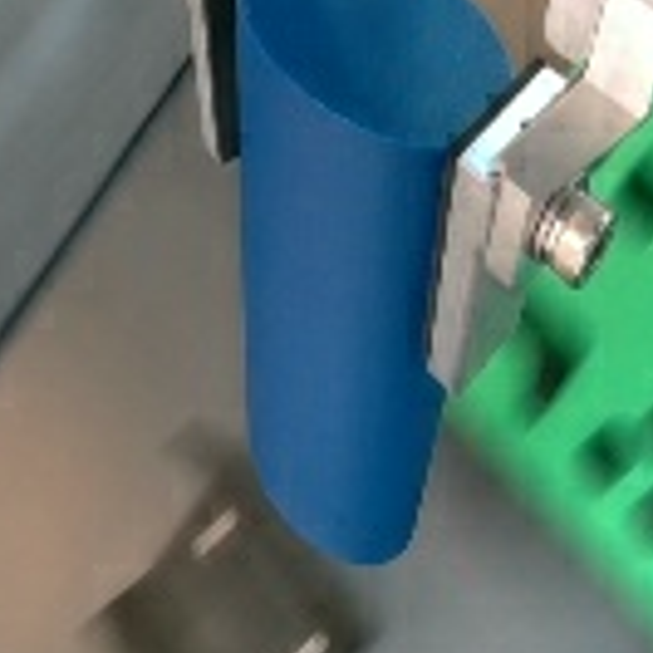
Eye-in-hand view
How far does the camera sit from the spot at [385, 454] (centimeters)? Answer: 15.7 centimeters
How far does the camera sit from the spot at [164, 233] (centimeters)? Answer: 50.7 centimeters
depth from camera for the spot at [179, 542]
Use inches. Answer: 18.0 inches
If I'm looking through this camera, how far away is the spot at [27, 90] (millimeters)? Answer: 494 millimeters
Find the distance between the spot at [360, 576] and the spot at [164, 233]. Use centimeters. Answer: 21.2 centimeters
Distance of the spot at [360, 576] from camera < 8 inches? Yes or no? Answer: no
